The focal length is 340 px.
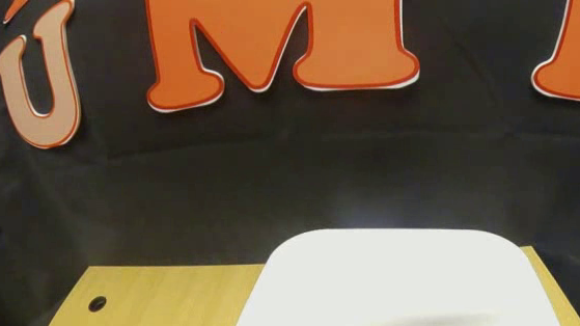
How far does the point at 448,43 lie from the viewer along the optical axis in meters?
0.37

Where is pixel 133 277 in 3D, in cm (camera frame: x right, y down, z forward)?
(-36.0, 24.8, 63.6)

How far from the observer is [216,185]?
565 millimetres

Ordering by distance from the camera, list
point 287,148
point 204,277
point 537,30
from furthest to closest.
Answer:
point 204,277
point 287,148
point 537,30

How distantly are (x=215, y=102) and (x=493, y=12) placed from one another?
0.39 metres

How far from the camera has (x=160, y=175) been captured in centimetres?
57.2

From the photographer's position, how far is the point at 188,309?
20.42 inches

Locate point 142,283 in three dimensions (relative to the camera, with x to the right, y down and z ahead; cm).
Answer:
(-32.5, 25.3, 60.9)

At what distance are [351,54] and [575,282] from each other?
0.75 meters

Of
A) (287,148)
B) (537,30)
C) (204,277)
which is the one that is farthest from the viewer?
(204,277)

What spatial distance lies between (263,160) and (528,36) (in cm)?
43.4

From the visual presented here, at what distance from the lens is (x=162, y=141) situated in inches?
20.90

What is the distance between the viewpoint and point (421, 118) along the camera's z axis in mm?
441

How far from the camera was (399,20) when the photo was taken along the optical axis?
36.1 cm

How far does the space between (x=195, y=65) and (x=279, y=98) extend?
0.13 m

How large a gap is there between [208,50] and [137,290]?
0.52 m

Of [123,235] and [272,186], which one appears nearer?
[272,186]

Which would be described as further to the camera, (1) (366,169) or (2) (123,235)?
(2) (123,235)

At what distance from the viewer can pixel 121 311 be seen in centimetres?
53.7

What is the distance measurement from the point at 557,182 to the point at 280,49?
0.52 metres

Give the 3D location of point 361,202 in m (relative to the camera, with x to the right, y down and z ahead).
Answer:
(0.119, 0.075, 0.545)

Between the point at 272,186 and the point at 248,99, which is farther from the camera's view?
the point at 272,186

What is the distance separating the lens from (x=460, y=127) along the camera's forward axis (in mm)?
437
